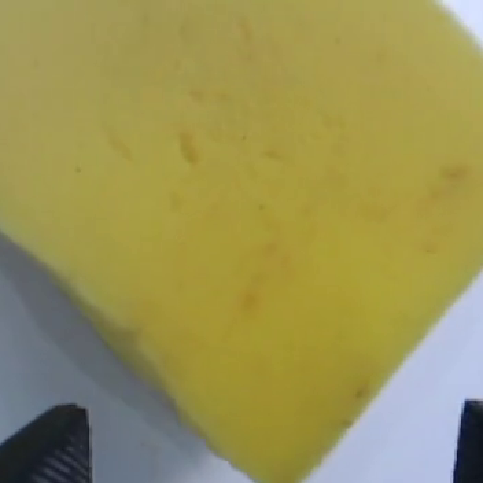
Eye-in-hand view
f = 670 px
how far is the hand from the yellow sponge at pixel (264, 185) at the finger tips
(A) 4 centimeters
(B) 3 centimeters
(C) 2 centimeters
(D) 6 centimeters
(D)
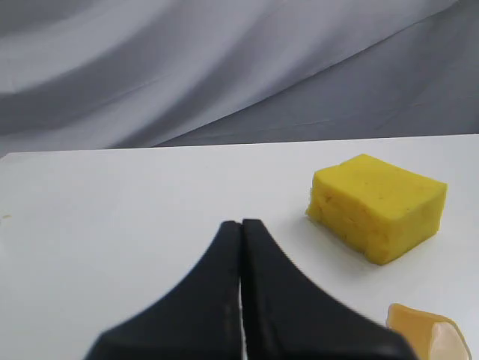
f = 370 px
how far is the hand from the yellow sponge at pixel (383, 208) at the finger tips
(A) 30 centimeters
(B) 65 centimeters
(A)
